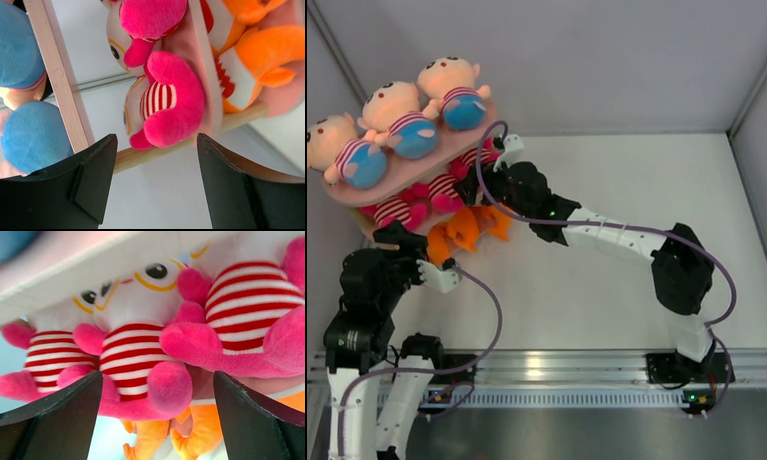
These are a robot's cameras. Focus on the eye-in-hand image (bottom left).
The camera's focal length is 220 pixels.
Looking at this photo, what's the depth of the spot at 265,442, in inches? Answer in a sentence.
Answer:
From the lens, the spot at 265,442 is about 3.0 inches away.
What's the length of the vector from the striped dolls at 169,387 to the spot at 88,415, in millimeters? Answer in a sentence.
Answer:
From the striped dolls at 169,387 to the spot at 88,415 it is 65 millimeters.
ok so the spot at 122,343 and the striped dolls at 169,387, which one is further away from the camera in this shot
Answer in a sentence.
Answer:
Comparing how far the spot at 122,343 and the striped dolls at 169,387 are from the camera, the farther is the spot at 122,343.
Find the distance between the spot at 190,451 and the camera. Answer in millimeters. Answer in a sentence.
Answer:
From the lens, the spot at 190,451 is about 304 millimeters away.
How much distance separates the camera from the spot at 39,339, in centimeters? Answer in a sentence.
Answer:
The range from the camera to the spot at 39,339 is 27.6 centimeters.
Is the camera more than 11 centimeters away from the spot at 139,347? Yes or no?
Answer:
Yes
